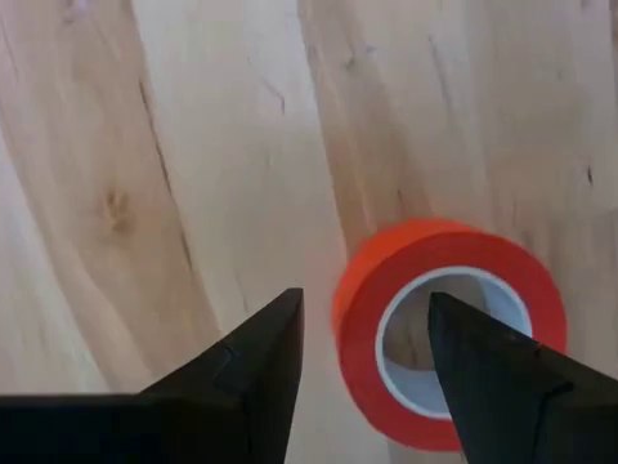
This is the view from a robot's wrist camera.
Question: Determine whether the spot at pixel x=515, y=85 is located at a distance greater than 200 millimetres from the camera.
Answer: no

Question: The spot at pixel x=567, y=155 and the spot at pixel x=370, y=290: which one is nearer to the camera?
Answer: the spot at pixel x=370, y=290

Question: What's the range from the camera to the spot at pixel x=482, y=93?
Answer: around 121 millimetres

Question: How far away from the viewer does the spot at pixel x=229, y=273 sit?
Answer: around 126 millimetres

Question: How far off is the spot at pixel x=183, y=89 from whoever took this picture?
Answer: around 117 millimetres

